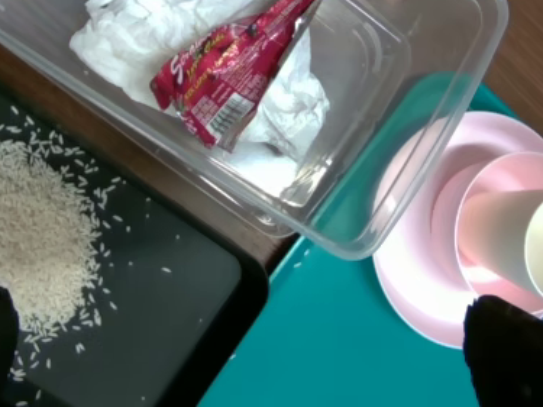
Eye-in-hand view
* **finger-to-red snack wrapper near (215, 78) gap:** 21.8 centimeters
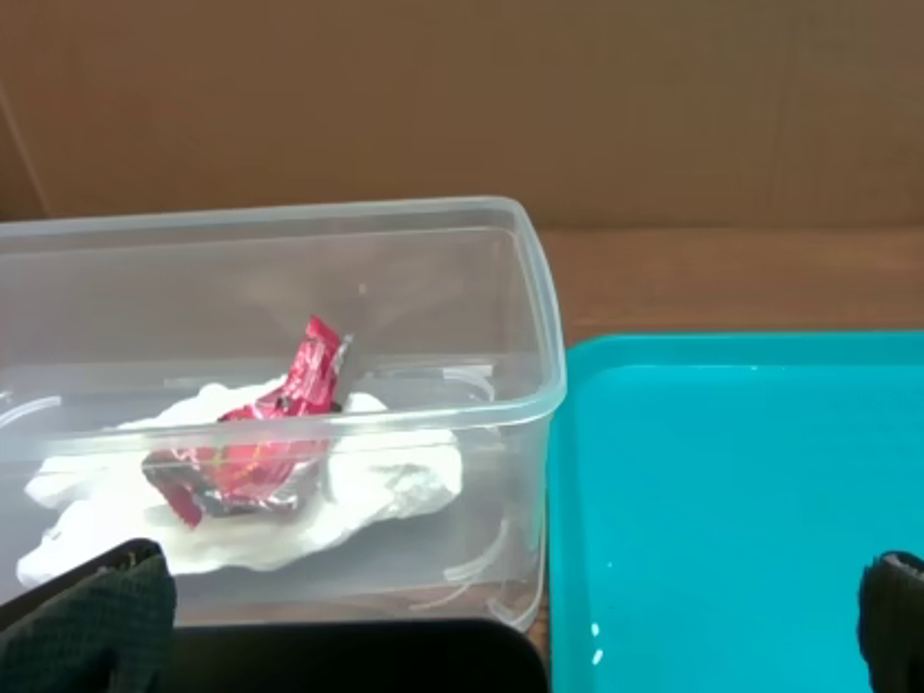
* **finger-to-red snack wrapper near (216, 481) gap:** 20.6 centimeters
